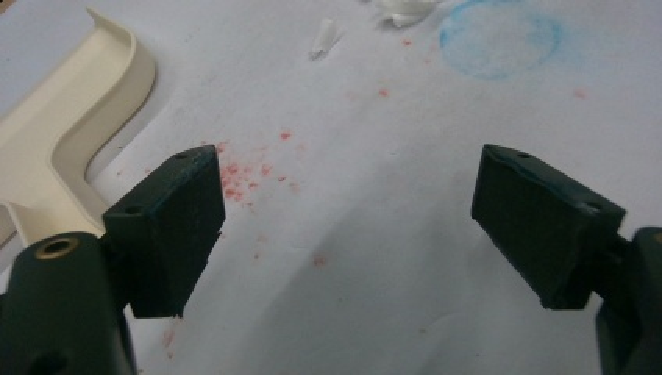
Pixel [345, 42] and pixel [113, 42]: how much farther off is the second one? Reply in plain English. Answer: That's about 1.9 in.
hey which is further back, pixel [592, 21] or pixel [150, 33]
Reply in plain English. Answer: That would be pixel [150, 33].
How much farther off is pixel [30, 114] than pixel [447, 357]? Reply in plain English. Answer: Pixel [30, 114] is 4.4 in farther back.
